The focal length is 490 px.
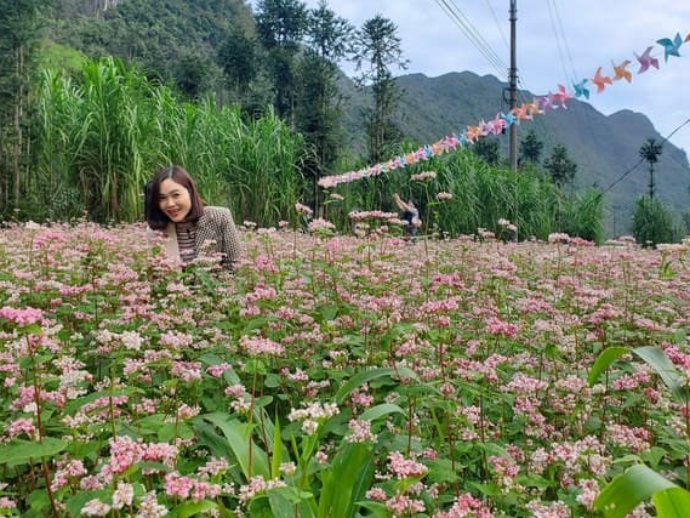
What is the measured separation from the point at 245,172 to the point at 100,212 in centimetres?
280

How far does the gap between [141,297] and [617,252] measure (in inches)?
218

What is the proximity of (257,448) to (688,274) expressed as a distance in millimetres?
4537

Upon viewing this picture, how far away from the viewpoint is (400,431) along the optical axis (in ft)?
6.17

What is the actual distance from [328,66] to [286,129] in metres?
11.6

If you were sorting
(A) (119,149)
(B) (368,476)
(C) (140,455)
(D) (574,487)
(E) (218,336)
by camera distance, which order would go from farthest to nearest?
(A) (119,149)
(E) (218,336)
(B) (368,476)
(D) (574,487)
(C) (140,455)

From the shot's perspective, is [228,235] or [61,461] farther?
[228,235]

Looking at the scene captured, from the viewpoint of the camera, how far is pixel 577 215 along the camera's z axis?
16026 millimetres

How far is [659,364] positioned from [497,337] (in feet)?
3.57

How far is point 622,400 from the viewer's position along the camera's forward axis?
2.32 m

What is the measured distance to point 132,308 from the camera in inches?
97.2

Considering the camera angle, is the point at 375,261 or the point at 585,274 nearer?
the point at 375,261

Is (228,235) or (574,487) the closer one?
(574,487)

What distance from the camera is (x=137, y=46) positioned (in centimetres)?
5547

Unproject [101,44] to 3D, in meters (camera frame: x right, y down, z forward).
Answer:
(-27.11, -23.93, 55.36)

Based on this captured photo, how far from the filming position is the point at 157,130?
857 centimetres

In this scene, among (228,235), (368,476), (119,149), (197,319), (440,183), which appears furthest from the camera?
(440,183)

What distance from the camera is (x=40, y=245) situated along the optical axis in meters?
3.63

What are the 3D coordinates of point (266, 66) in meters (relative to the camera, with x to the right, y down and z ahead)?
(-7.18, -17.63, 45.00)

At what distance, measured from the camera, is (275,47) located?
45161 mm

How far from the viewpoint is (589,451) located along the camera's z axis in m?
1.42

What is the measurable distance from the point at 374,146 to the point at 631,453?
20.3 meters

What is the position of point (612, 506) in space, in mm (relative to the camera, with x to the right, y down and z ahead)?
(590, 543, 1082)
